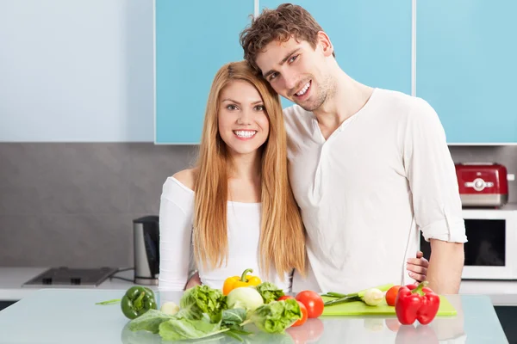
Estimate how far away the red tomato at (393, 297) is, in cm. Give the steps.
Opposite edges: (396, 285), (389, 305)
Physical size ≈ 5.2 cm
Apparent size = √((396 − 389)² + (305 − 285)²) = 21 px
Focal length ≈ 1120 px
Depth = focal length × physical size / apparent size = 1120 × 5.2 / 21 = 277.3 cm
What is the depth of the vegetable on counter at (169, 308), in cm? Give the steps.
Opposite edges: (160, 308), (179, 308)
Physical size ≈ 4.4 cm
Apparent size = 179 − 160 = 19 px
Depth = focal length × physical size / apparent size = 1120 × 4.4 / 19 = 259.4 cm
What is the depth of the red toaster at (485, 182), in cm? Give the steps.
Opposite edges: (458, 184), (508, 184)
Physical size ≈ 18.1 cm
Apparent size = 508 − 458 = 50 px
Depth = focal length × physical size / apparent size = 1120 × 18.1 / 50 = 405.4 cm
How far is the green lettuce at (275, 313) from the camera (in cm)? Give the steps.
Opposite edges: (252, 322), (299, 306)
Physical size ≈ 10.8 cm
Apparent size = √((299 − 252)² + (322 − 306)²) = 50 px
Depth = focal length × physical size / apparent size = 1120 × 10.8 / 50 = 241.9 cm
